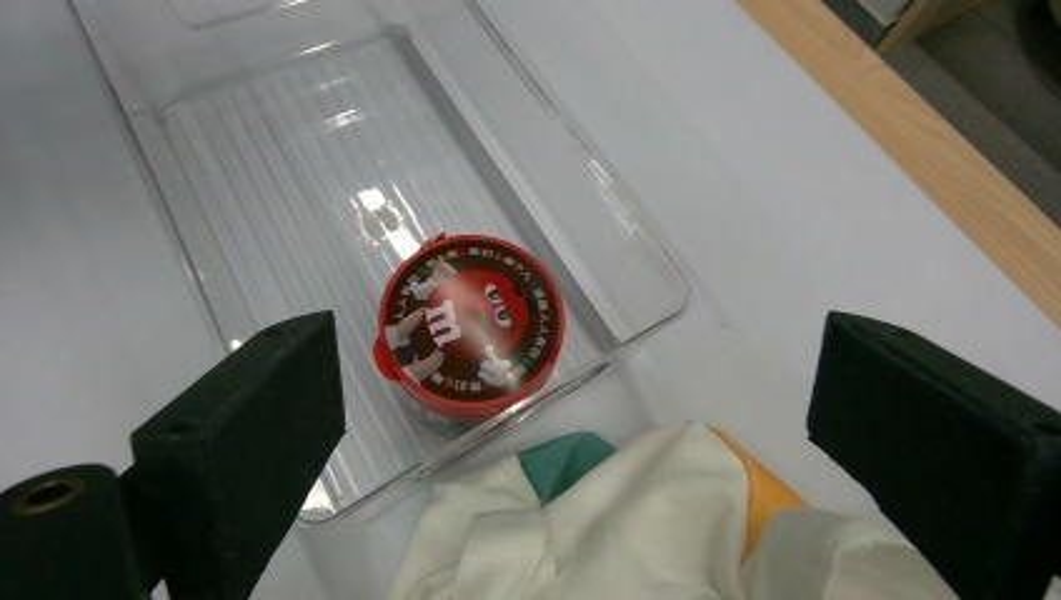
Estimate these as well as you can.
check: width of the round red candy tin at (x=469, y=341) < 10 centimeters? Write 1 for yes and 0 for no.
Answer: 1
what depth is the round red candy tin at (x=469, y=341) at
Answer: Around 0.181 meters.
